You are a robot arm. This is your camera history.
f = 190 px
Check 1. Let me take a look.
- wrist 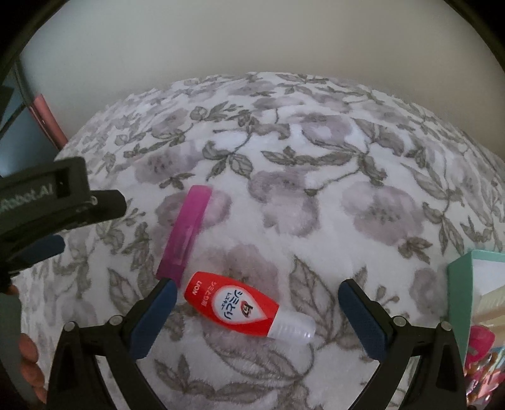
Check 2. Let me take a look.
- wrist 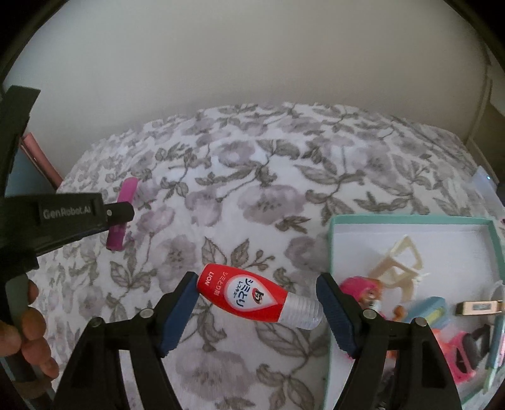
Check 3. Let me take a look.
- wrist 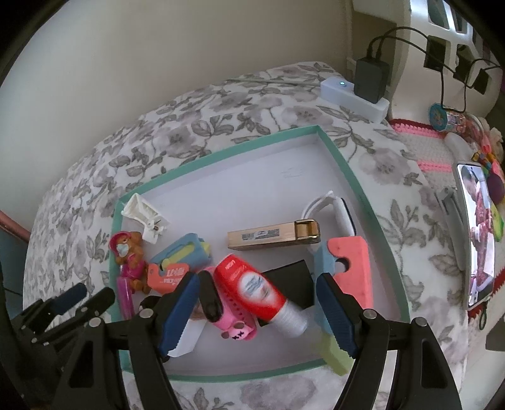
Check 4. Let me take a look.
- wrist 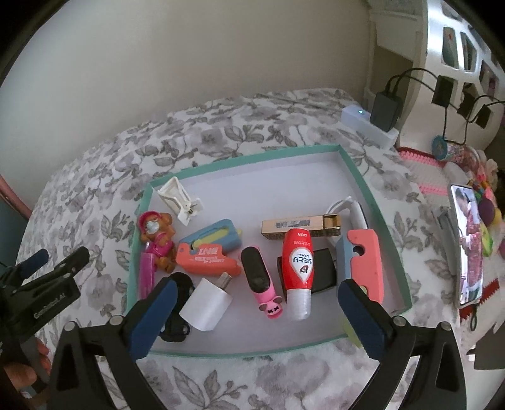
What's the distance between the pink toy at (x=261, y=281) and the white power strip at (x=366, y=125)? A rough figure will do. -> 32 centimetres
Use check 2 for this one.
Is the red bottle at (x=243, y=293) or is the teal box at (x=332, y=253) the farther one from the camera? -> The teal box
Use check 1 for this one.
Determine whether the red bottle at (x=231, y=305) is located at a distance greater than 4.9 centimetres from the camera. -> Yes
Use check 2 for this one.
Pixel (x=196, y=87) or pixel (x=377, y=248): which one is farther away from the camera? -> Pixel (x=196, y=87)
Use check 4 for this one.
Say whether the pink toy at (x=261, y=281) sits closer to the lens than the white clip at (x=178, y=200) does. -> Yes
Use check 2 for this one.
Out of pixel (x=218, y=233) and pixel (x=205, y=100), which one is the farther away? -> Pixel (x=205, y=100)
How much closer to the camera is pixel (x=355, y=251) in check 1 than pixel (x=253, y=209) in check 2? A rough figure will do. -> 11 centimetres
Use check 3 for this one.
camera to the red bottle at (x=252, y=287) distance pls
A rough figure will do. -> 12 centimetres
